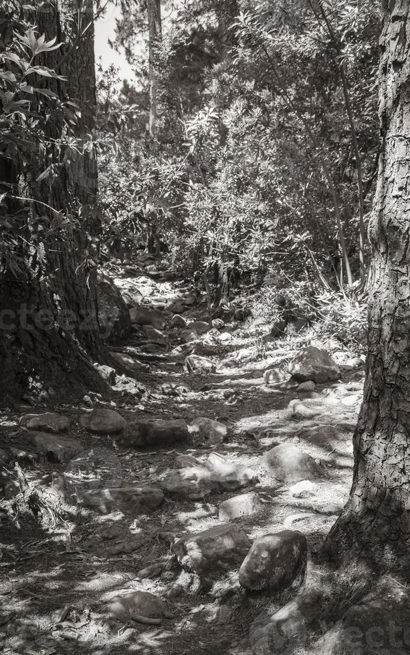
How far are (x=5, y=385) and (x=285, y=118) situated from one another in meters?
4.65

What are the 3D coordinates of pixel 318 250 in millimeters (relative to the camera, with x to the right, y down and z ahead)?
(1523, -1032, 7199)

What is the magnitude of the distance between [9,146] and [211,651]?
2465 mm

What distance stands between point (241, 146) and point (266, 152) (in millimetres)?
472

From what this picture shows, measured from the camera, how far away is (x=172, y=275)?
12.3 metres

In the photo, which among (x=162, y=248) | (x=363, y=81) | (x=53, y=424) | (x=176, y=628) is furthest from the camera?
(x=162, y=248)

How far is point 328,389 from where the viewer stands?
16.8ft

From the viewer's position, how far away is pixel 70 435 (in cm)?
388

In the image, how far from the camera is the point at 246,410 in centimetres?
493

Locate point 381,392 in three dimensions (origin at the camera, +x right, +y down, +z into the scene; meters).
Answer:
(0.63, 0.23, 1.90)

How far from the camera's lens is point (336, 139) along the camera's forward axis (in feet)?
20.1

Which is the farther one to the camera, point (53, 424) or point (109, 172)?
point (109, 172)

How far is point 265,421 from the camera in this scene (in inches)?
180

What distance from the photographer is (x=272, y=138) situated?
263 inches

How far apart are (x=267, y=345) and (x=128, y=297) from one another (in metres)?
3.73

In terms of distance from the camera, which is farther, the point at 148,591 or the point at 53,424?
the point at 53,424

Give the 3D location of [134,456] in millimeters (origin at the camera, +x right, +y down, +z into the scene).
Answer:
(-505, 926, 3844)

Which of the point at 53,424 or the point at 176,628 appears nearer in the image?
the point at 176,628

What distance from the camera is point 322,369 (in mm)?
5438

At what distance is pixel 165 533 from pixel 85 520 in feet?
1.54

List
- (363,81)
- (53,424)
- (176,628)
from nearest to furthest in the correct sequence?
1. (176,628)
2. (53,424)
3. (363,81)

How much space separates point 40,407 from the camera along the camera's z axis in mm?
4078

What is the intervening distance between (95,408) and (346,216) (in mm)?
4191
